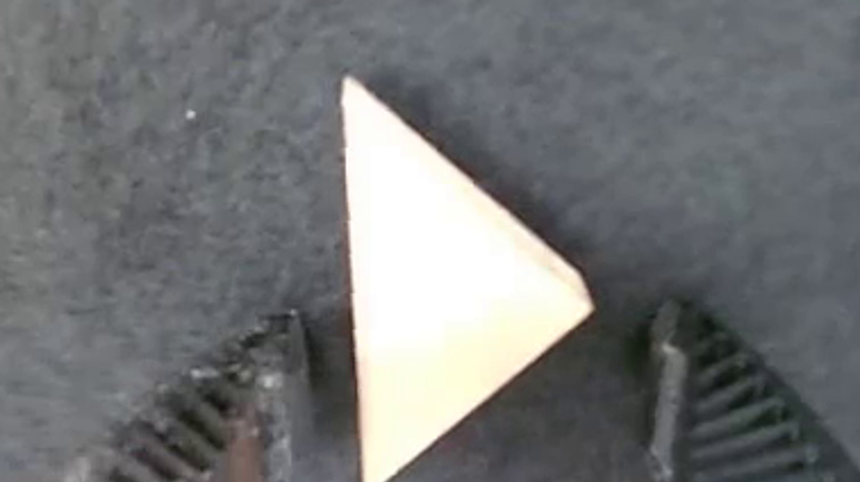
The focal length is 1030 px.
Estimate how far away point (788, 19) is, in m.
0.100
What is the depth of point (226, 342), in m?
0.117
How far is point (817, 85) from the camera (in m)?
0.104
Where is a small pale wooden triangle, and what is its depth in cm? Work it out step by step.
Pixel: (462, 298)
Endpoints: (353, 286), (578, 274)
Span in pixels = sqrt((578 - 353)**2 + (286 - 274)**2) = 225 px
True span ~ 2.4 cm
Depth = focal length * true span / span in pixels = 1030 * 2.4 / 225 = 11.0 cm
